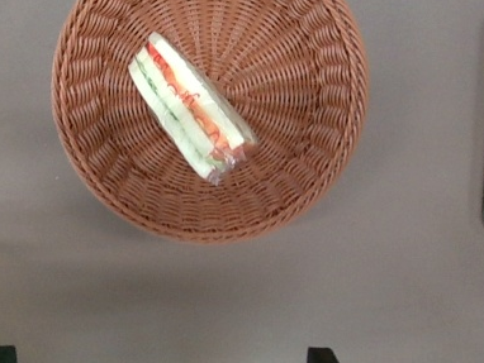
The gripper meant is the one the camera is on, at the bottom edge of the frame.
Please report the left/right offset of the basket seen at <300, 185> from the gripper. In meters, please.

0.11 meters right

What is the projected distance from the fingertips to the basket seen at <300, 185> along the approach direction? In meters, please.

0.34 meters

